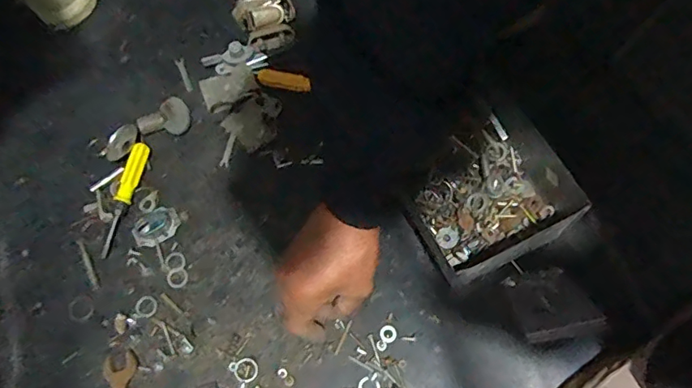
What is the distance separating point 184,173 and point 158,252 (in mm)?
94

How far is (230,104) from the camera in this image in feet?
1.966

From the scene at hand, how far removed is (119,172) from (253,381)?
0.911ft

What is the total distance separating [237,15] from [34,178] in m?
0.306

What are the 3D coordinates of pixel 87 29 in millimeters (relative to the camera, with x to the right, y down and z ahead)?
(-328, -208, 652)

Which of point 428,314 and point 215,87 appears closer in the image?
point 428,314

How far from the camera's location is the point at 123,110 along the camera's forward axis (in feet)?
1.995

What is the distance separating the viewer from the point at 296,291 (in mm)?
410

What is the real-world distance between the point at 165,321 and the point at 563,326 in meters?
0.391

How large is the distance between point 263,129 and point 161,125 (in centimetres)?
11.7

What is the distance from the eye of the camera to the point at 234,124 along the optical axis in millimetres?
588

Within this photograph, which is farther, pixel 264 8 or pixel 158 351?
pixel 264 8

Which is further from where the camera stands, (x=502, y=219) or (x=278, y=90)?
(x=278, y=90)

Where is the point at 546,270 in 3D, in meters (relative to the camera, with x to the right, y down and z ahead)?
(0.196, 0.075, 0.493)

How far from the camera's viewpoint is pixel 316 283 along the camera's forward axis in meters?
0.412

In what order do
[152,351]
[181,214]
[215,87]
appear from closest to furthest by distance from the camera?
[152,351] → [181,214] → [215,87]

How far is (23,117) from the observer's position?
1.952 ft

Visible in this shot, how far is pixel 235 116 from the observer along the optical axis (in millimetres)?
592

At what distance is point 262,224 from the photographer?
0.543m

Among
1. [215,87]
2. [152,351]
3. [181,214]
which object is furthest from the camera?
[215,87]

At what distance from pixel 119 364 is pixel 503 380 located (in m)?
0.370

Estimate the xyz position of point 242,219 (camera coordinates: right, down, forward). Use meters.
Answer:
(-0.112, 0.028, 0.546)

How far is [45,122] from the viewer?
59.1cm
